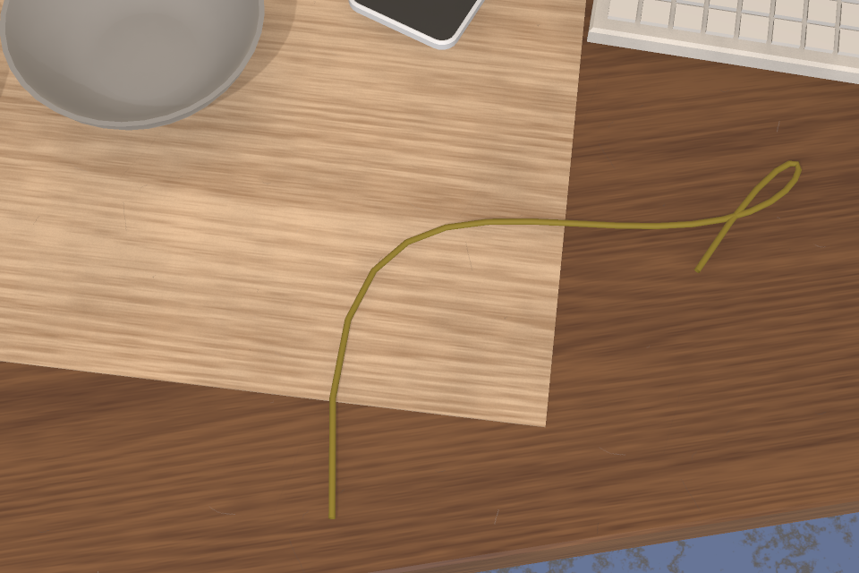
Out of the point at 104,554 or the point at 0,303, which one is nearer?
the point at 104,554

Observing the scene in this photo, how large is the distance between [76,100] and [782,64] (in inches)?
15.85

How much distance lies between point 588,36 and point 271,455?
12.07 inches

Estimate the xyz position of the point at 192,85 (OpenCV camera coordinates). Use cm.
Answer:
(-13.6, -11.5, 79.1)

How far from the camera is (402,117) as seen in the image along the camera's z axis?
2.586 ft

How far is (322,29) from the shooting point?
81.4cm

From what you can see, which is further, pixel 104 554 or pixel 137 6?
pixel 137 6

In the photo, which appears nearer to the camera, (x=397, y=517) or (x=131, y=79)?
(x=397, y=517)

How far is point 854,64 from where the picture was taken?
79.0cm

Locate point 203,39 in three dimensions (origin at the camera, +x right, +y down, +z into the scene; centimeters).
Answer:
(-13.2, -14.4, 80.5)

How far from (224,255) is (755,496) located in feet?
1.006

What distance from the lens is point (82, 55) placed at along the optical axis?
799 mm

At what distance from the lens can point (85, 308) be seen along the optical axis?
2.416ft

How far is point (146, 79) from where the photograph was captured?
79.3 centimetres

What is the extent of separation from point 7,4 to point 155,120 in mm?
115

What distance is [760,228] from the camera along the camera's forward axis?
29.94 inches

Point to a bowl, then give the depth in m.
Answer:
(129, 55), 0.800 m

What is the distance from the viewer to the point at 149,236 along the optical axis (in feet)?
2.476
